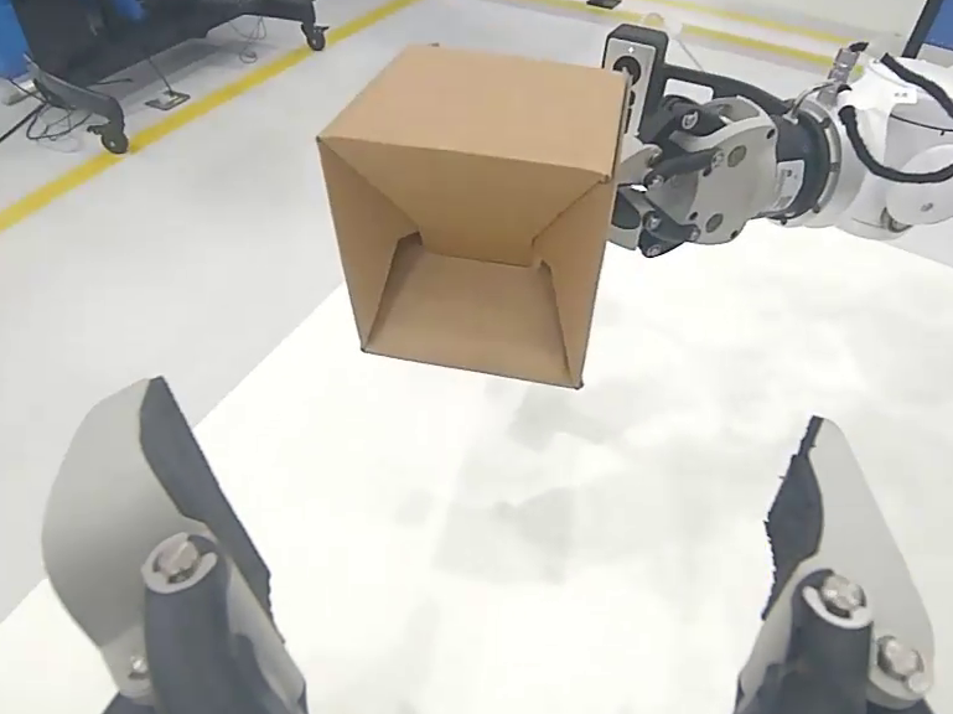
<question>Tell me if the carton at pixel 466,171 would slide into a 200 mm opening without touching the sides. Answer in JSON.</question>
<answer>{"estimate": true}</answer>
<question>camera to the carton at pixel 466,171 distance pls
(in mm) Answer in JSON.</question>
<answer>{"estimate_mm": 161}</answer>
